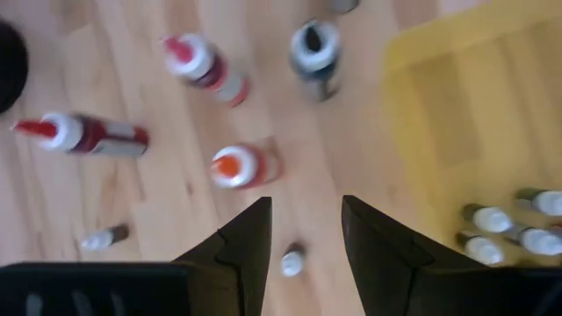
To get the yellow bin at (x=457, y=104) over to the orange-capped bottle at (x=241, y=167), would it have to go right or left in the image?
left

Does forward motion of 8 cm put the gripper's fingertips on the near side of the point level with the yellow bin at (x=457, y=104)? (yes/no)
yes

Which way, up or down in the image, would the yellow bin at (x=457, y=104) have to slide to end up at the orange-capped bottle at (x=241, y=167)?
down

